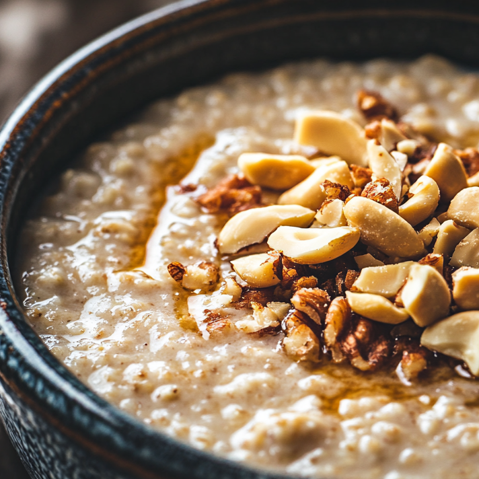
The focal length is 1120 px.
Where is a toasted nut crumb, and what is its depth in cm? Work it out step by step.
Position in the image: (260, 225)
Edges: (216, 240), (310, 209)
Size in pixels = √((310 - 216)² + (240 - 209)²) = 99 px
Actual size ≈ 1.8 cm
Distance from the camera = focal length · actual size / size in pixels = 1120 · 1.8 / 99 = 20.4 cm
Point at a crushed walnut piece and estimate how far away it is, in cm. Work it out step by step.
Position in the image: (231, 196)
Edges: (196, 202), (261, 190)
Size in pixels = √((261 - 196)² + (202 - 190)²) = 66 px
Actual size ≈ 1.3 cm
Distance from the camera = focal length · actual size / size in pixels = 1120 · 1.3 / 66 = 22.1 cm
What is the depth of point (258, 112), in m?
0.242
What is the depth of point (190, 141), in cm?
23.6
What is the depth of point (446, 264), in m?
0.198
